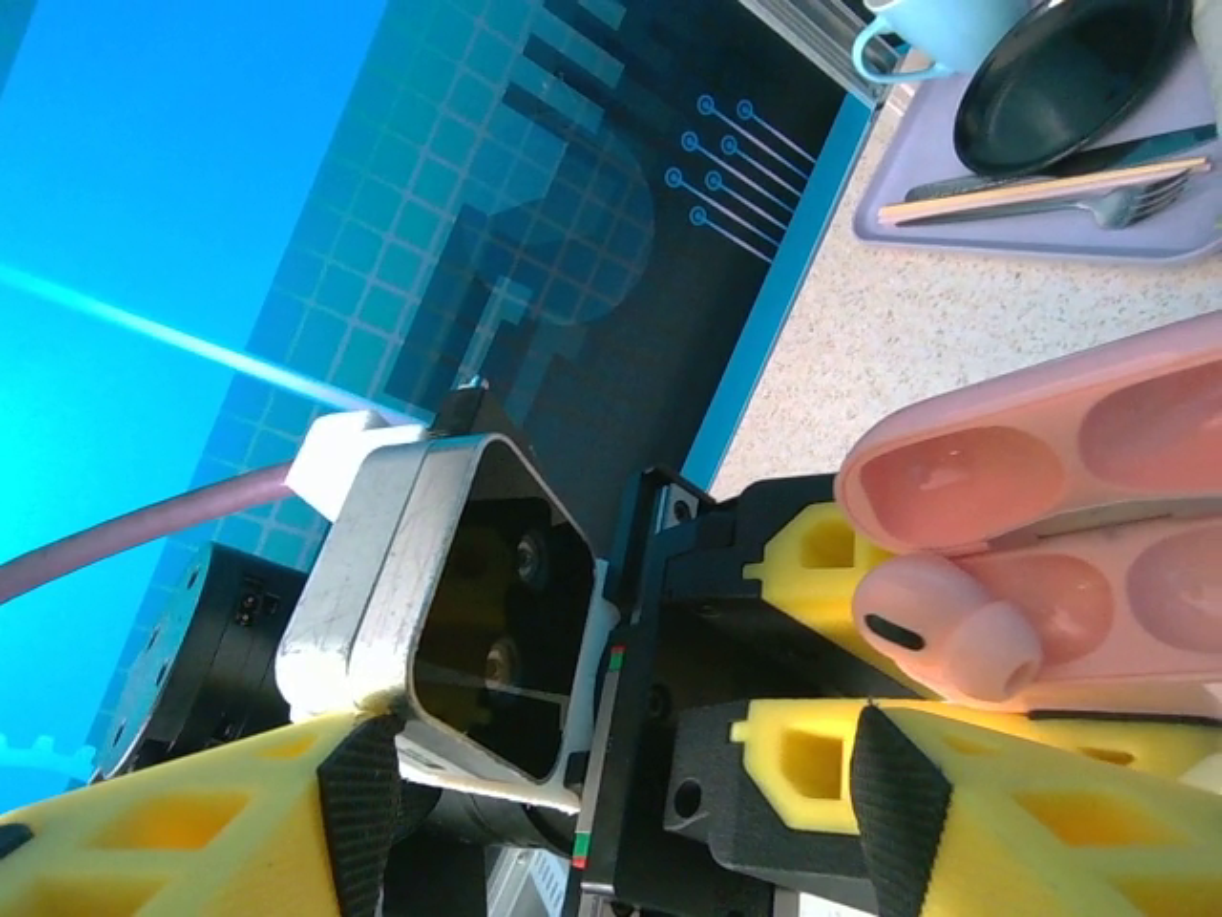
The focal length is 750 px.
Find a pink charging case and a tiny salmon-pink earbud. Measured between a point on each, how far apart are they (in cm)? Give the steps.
Pink charging case: pixel (1045, 497), depth ≈ 9.4 cm
Tiny salmon-pink earbud: pixel (969, 644), depth ≈ 9.1 cm
Gap in the image plane ≈ 2.1 cm
Depth gap = 9.4 - 9.1 = 0.3 cm
Straight-line distance = √(gap in the image plane² + depth gap²) = √(2.1² + 0.3²) = 2.1 cm
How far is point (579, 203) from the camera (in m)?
0.671
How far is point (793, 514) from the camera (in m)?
0.138
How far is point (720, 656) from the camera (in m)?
0.150
